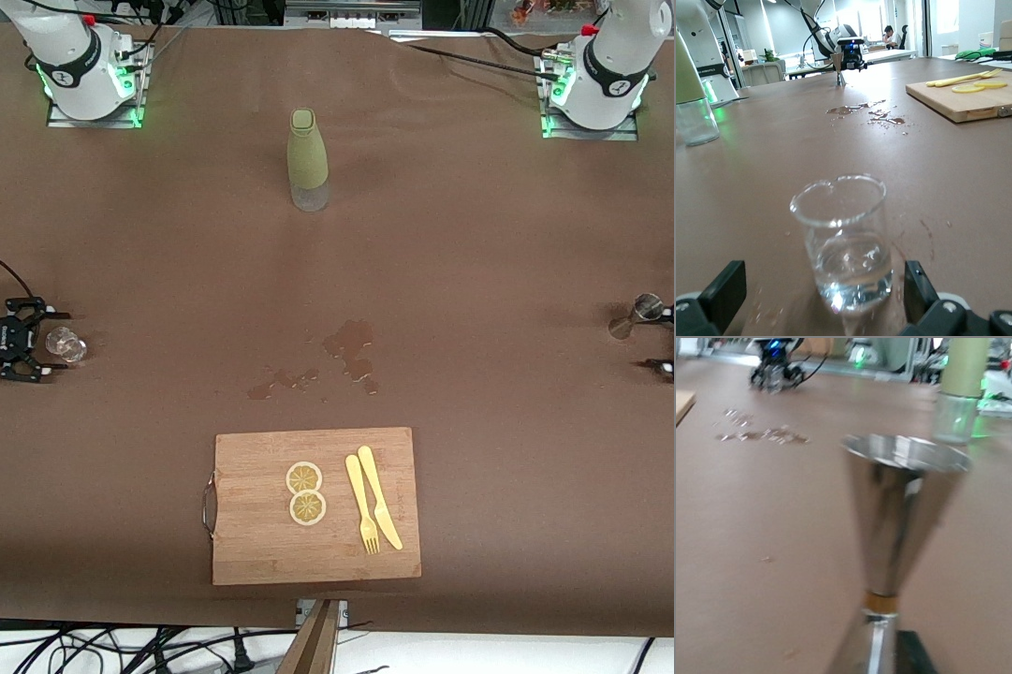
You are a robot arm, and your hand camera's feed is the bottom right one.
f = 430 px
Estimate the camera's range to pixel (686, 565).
About 27.6 cm.

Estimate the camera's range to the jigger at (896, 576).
About 19.1 cm.

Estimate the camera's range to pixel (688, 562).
About 28.0 cm.

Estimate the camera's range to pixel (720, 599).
About 24.8 cm.

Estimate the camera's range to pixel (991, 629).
About 26.3 cm.

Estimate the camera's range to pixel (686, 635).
About 21.6 cm.

